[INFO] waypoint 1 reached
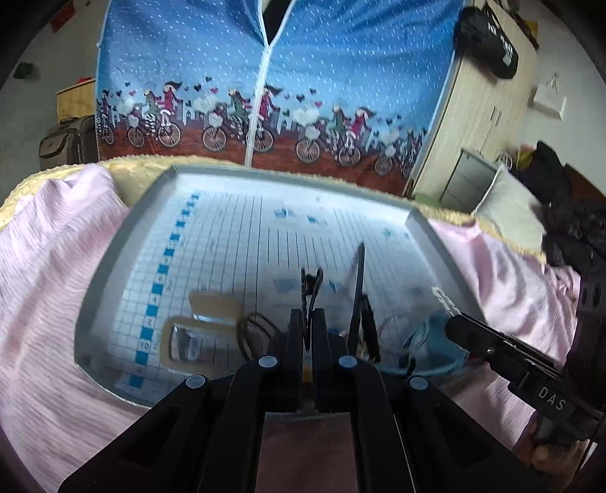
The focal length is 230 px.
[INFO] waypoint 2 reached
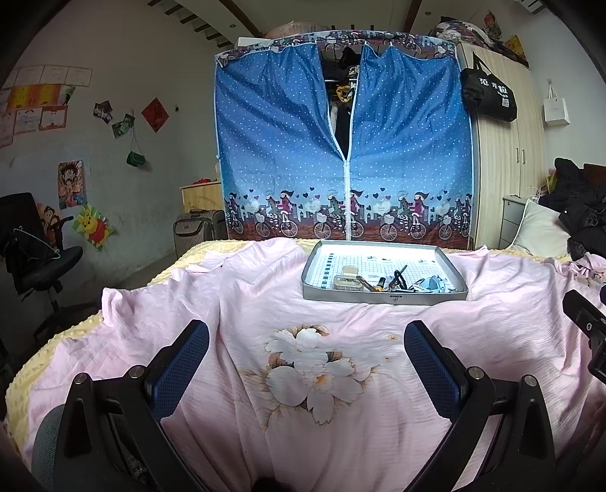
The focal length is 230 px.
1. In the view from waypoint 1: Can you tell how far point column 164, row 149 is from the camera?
72.9 cm
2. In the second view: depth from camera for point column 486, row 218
111.7 cm
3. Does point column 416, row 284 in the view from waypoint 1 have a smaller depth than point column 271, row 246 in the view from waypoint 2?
yes
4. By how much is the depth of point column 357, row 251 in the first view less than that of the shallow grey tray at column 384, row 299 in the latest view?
16.1 cm
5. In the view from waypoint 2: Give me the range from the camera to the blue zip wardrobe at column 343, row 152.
114.8 cm
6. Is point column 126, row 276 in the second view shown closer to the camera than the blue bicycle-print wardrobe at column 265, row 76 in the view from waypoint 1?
no
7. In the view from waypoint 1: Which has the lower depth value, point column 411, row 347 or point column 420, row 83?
point column 411, row 347
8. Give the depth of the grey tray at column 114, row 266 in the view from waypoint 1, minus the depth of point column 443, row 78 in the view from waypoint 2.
-70.5 cm
